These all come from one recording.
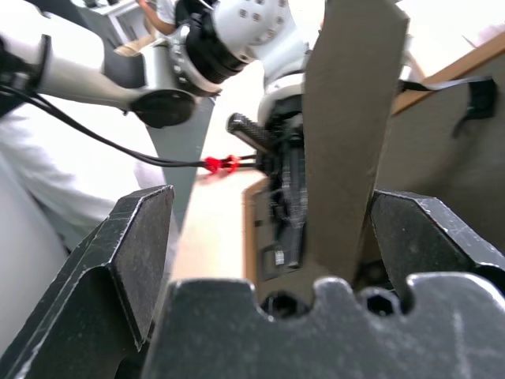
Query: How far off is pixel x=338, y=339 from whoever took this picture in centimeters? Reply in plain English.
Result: I'd estimate 4 centimetres.
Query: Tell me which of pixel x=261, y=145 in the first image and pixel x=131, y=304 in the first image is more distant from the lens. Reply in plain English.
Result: Pixel x=261, y=145 in the first image is the farther one.
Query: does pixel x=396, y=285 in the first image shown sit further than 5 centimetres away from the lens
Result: yep
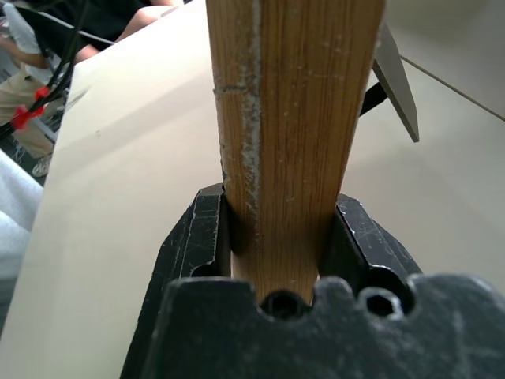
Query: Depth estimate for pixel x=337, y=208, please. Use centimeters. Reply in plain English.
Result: Maybe 8 centimetres.
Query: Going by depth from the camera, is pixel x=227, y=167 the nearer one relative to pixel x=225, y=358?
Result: nope
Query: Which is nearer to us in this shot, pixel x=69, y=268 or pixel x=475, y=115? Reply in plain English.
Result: The closer one is pixel x=475, y=115.
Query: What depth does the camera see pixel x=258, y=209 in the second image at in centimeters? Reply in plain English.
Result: Roughly 8 centimetres from the viewpoint.
